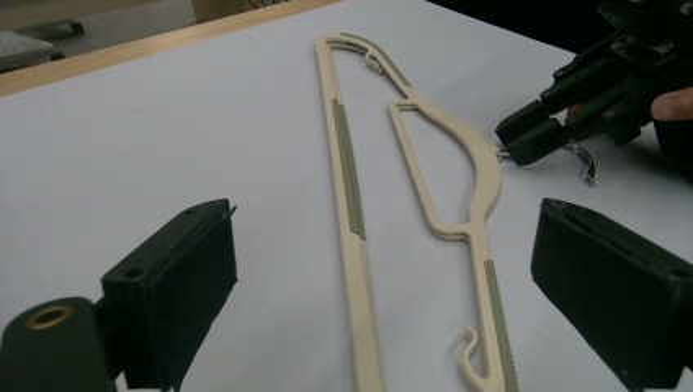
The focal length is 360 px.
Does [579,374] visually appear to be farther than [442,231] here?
No

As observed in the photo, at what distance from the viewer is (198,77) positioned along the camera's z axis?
1.136 ft

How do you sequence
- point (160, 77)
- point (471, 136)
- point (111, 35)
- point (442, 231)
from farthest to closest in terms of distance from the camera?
point (111, 35) → point (160, 77) → point (471, 136) → point (442, 231)

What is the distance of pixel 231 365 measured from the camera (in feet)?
0.546

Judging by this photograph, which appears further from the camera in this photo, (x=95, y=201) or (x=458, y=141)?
(x=458, y=141)

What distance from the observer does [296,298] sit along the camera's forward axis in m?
0.192

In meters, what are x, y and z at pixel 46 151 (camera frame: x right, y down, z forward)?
(-0.224, -0.034, 0.262)

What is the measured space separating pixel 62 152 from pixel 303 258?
205 millimetres

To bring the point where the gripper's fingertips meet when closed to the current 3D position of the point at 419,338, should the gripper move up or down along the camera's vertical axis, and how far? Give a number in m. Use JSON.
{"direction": "down", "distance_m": 0.065}

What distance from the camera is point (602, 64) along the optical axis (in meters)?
0.258

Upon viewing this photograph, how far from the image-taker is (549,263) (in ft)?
0.284

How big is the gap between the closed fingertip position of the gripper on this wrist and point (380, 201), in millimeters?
132

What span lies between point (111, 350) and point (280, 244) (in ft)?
0.511

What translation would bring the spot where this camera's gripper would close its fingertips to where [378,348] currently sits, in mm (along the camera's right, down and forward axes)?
(6, 68, 62)

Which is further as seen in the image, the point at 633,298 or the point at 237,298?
the point at 237,298

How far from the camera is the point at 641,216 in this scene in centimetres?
24.7

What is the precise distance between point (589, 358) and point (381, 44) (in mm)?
368

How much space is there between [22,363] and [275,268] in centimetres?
15.5

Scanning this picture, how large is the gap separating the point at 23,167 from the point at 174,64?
0.169m

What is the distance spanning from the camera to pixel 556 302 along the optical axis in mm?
86

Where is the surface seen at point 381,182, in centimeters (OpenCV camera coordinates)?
(2.5, -1.0, 25.9)

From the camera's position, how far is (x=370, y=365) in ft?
0.548

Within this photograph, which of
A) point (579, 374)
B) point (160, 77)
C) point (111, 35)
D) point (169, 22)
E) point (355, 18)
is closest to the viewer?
point (579, 374)

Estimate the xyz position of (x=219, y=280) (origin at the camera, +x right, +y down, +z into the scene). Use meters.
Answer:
(-0.031, 0.020, 0.086)

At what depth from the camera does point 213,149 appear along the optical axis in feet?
0.897

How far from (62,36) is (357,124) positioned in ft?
6.669

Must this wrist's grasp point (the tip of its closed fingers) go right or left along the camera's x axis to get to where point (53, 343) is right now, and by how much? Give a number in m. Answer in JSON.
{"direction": "left", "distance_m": 0.054}
